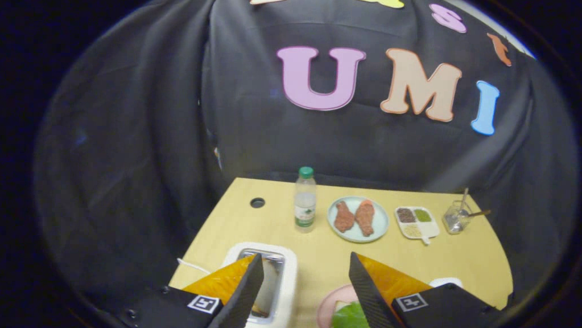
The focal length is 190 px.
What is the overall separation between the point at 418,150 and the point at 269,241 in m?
0.734

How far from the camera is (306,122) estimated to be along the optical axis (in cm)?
74.9

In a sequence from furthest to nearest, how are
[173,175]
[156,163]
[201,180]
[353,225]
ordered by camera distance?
1. [201,180]
2. [173,175]
3. [156,163]
4. [353,225]

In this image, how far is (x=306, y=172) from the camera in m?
0.435

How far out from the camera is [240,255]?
0.931 ft

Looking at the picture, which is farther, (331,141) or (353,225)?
(331,141)

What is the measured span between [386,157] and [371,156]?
7.1 centimetres

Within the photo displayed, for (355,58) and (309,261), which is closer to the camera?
(309,261)

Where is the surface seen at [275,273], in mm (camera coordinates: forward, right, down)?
(255, -31, 203)

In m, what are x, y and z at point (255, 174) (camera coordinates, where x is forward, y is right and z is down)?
(0.919, -0.177, 0.057)

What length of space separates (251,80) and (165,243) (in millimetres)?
854

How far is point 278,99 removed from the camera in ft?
2.368

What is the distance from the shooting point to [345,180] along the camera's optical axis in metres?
0.837

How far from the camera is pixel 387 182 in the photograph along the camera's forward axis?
79.0 centimetres

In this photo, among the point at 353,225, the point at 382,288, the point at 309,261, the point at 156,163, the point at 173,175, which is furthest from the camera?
the point at 173,175

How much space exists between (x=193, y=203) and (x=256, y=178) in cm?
34.5

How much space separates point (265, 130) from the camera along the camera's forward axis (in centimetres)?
79.7

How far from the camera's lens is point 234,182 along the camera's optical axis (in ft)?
2.645

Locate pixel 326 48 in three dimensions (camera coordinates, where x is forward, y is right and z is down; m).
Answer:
(0.577, 0.118, -0.515)

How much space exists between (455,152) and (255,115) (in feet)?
3.088

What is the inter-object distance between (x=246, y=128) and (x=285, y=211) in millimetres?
450

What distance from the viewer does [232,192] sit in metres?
0.729

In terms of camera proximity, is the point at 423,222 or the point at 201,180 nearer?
the point at 423,222
